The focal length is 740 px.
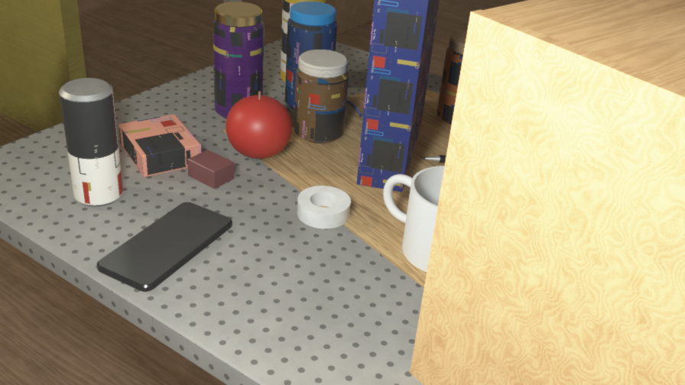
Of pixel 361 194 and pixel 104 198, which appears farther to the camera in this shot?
pixel 361 194

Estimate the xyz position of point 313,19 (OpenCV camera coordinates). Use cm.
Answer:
(-3.8, -22.9, 97.9)

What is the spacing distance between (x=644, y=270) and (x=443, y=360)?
215mm

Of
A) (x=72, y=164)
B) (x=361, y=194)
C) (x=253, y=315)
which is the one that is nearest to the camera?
(x=253, y=315)

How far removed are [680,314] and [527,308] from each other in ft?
0.366

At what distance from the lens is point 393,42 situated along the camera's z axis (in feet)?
2.609

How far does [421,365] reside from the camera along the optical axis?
62.2cm

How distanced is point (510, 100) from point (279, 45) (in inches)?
33.68

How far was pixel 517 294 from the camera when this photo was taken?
20.05 inches

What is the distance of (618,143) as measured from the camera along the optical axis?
0.413 meters

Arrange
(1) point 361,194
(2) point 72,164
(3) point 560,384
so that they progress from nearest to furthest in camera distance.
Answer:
1. (3) point 560,384
2. (2) point 72,164
3. (1) point 361,194

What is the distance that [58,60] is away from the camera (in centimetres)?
210.5

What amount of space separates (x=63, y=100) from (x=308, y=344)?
1.159ft

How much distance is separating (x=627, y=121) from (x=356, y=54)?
887 millimetres

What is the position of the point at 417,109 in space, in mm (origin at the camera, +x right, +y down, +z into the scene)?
(90, -100, 894)

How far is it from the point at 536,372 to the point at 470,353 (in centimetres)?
6.3

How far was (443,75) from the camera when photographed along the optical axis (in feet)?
3.392

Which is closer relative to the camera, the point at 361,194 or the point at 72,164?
the point at 72,164

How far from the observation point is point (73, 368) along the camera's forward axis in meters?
1.511

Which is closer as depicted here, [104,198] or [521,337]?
[521,337]

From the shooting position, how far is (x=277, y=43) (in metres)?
1.278

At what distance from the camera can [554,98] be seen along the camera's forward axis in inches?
17.25

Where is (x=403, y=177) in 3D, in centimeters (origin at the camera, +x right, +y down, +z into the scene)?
(6.4, -1.6, 78.1)
